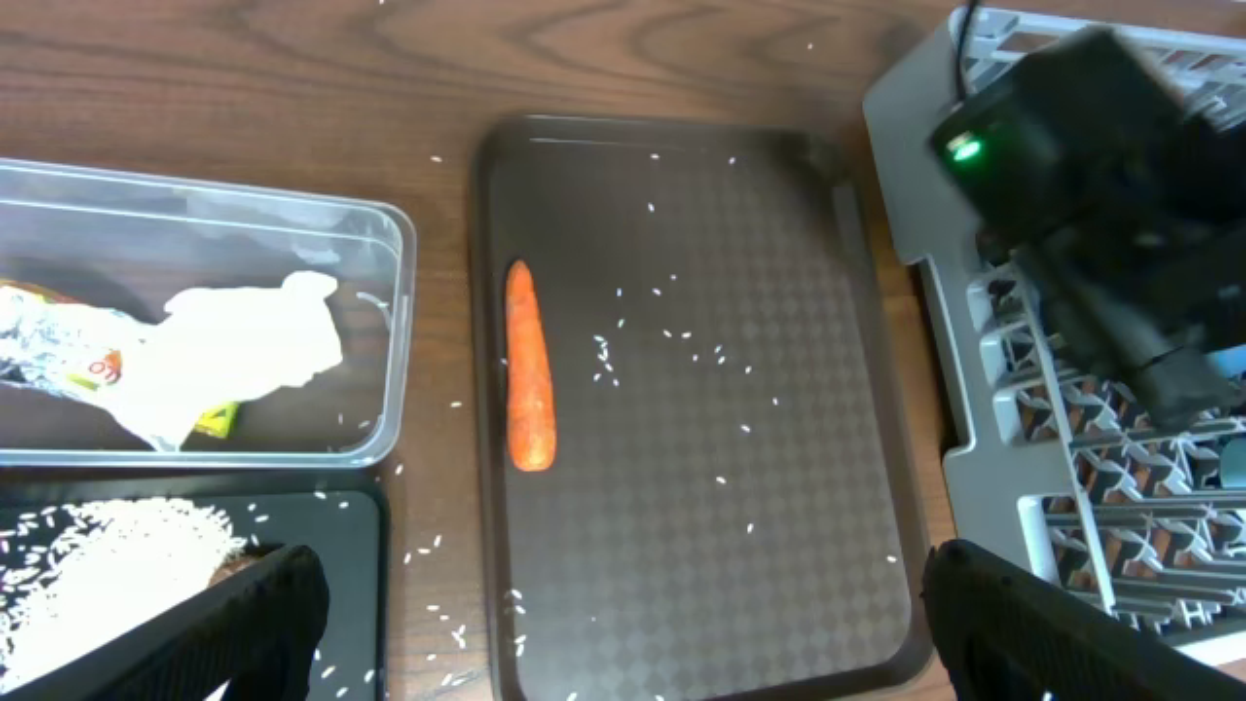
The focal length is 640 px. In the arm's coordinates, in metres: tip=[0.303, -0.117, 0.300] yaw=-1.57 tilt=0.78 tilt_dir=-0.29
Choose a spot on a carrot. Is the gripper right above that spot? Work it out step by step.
Carrot: at (530, 400)
Where the gripper would land: (486, 546)
Offset right in the picture ~ 0.019 m
Offset up in the picture ~ 0.084 m
Picture right, in the arm's axes = (cos(yaw), sin(yaw)) = (cos(-1.57), sin(-1.57)) = (0.001, -1.000)
Picture up, in the arm's axes = (-sin(yaw), cos(yaw)) = (1.000, 0.001)
Move = offset right * picture right + offset up * picture up = 0.019 * (0.001, -1.000) + 0.084 * (1.000, 0.001) = (0.084, -0.019) m
Goal = tip + move = (0.303, -0.117) + (0.084, -0.019) = (0.387, -0.136) m
Length of the move = sqrt(0.084**2 + (-0.019)**2) = 0.086 m
Lined up (within 0.02 m)? 0.086 >= 0.02, so no
